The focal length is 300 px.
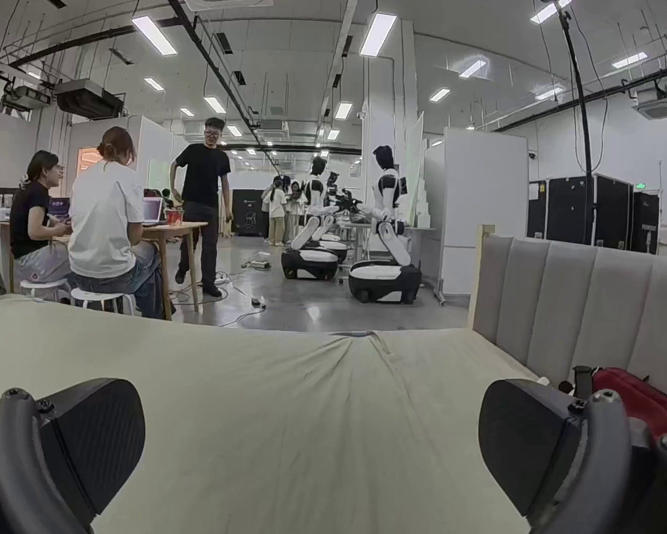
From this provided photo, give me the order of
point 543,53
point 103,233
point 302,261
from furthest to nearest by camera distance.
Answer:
point 543,53 → point 302,261 → point 103,233

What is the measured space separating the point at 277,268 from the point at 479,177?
287.0cm

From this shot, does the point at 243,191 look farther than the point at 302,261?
Yes

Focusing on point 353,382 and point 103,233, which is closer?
point 353,382

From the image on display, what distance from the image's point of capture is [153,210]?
1.743 m

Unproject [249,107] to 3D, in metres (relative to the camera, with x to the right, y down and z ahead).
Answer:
(-2.302, -4.369, 7.292)

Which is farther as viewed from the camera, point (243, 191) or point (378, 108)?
point (243, 191)

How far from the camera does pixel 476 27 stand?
4517mm

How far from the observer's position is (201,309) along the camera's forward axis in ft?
7.777

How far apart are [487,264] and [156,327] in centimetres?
112.2

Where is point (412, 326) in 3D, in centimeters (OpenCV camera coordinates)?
(62.3, 47.4, 231.8)

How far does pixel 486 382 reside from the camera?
66.5cm

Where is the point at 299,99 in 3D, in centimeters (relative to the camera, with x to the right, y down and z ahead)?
(-88.9, -448.0, 721.7)

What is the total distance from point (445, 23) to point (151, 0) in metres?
5.602

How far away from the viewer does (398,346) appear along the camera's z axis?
901 mm

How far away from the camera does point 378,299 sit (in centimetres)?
287.5

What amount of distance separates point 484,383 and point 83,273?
163.1 cm

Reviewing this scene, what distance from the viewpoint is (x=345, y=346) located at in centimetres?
90.2

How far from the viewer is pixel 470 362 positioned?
2.540ft

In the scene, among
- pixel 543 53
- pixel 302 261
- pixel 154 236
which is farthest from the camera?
pixel 543 53

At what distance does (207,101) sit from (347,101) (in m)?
3.351

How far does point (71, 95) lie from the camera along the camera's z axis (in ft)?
13.065

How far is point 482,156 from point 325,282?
7.436 feet
